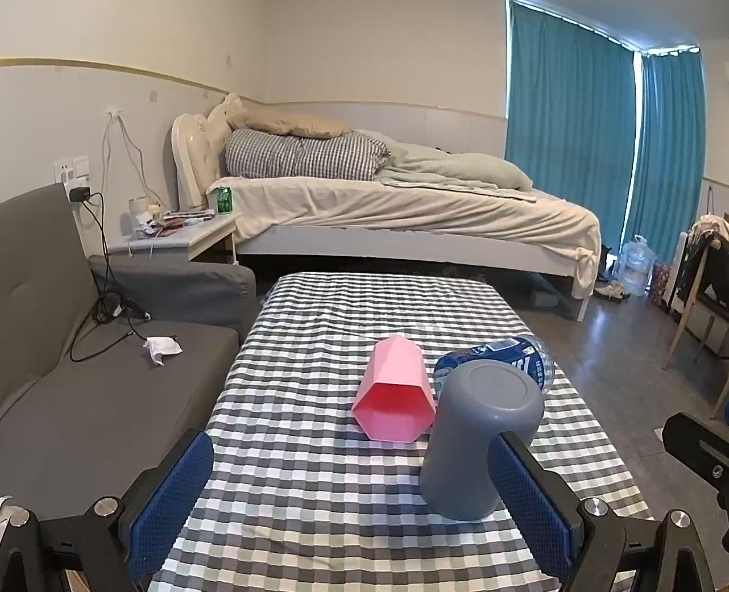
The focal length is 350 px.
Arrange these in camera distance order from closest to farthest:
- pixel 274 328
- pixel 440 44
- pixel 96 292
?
pixel 274 328 < pixel 96 292 < pixel 440 44

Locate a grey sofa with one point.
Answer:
(9, 355)

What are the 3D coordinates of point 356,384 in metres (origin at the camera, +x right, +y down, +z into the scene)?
(-0.008, 0.090, 0.351)

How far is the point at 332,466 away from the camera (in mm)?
250

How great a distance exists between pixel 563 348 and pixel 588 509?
1.63m

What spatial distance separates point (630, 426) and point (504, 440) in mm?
1322

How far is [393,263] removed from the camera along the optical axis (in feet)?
6.19

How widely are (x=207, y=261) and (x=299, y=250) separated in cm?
43.3

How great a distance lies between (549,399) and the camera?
337 mm

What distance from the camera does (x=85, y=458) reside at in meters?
0.41

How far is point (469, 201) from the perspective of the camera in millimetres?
1502

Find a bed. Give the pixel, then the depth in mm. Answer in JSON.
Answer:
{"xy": [396, 208], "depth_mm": 1524}

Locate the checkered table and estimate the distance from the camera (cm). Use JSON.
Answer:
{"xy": [334, 515], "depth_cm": 20.8}

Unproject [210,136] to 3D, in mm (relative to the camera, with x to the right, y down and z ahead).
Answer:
(-794, -869, 1586)

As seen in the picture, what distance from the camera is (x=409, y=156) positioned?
202.3cm

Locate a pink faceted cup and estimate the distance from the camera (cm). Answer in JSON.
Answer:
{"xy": [394, 401], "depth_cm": 26.5}

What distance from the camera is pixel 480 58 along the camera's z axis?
245.0cm

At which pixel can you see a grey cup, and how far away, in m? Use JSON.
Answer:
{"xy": [476, 441], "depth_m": 0.180}

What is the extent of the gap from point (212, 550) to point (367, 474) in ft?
0.43

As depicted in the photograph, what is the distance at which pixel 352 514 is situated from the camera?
0.690 ft

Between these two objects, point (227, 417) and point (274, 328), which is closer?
point (227, 417)

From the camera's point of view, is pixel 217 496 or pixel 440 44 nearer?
pixel 217 496
